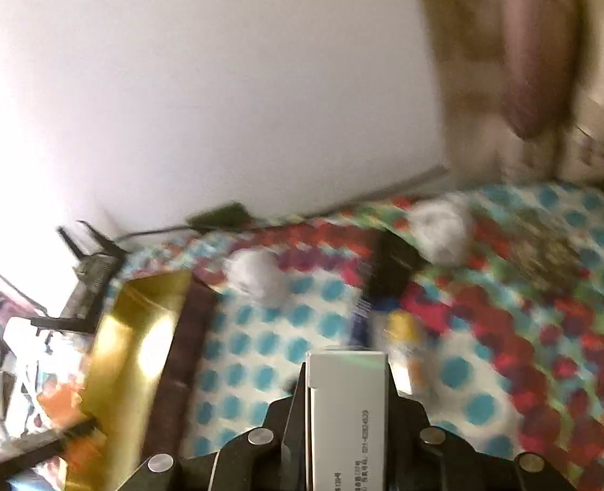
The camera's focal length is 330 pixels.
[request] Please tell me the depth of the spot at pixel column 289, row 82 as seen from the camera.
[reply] 282 millimeters
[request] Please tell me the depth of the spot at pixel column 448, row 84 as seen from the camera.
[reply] 229 millimeters
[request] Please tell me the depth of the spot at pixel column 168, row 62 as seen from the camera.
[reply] 279 millimeters
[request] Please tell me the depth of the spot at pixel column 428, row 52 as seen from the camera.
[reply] 227 millimeters
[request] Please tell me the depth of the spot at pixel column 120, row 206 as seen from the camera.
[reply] 479 millimeters
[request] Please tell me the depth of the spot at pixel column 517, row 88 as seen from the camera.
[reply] 184 millimeters
